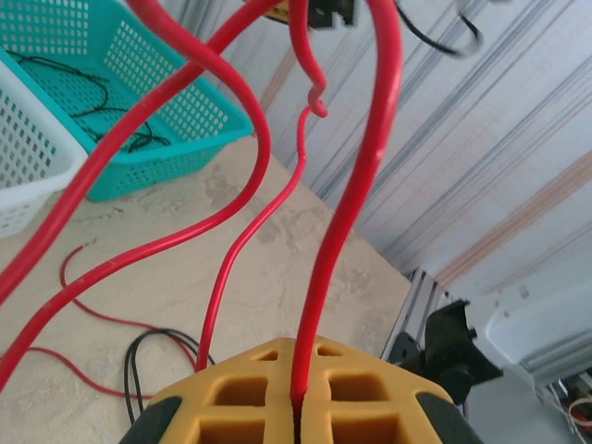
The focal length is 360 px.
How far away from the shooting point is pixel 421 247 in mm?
729

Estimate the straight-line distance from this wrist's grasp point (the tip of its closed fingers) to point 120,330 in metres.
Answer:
0.310

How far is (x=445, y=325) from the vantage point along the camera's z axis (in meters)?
0.411

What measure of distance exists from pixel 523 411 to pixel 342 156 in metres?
0.553

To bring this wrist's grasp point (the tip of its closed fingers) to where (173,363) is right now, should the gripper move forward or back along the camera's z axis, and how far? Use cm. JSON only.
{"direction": "forward", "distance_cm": 25.6}

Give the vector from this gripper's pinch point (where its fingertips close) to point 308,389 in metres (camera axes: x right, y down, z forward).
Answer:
(0.002, -0.004, -0.029)

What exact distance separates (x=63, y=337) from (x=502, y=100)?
0.679 meters

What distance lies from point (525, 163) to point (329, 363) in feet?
2.169

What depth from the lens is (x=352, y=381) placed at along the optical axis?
0.071 metres

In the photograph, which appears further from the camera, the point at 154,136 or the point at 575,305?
the point at 154,136

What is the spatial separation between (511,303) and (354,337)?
0.215 m

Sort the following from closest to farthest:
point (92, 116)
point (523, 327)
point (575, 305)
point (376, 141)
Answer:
1. point (376, 141)
2. point (575, 305)
3. point (523, 327)
4. point (92, 116)

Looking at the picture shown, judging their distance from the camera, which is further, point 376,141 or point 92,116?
point 92,116

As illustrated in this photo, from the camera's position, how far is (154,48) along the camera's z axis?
574 millimetres

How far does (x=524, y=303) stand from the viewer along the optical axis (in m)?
0.350

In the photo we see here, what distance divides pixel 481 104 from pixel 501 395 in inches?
19.36

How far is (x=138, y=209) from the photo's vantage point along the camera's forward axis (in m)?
0.457

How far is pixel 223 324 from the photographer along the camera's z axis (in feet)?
1.346

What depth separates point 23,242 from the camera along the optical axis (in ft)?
1.151

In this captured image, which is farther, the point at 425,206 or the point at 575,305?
the point at 425,206

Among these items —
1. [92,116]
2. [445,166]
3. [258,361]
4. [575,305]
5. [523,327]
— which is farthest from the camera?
[445,166]

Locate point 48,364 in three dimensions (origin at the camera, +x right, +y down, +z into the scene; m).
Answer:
(-0.202, 0.120, 0.295)

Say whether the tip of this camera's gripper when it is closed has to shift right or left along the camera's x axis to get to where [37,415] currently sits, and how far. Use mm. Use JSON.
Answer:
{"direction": "left", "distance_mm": 194}

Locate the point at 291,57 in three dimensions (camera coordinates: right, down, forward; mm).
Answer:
(-1, -326, 725)

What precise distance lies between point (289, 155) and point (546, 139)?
0.472 m

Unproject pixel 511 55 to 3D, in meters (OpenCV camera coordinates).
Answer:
(0.345, -0.257, 0.560)

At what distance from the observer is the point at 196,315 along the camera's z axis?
0.399m
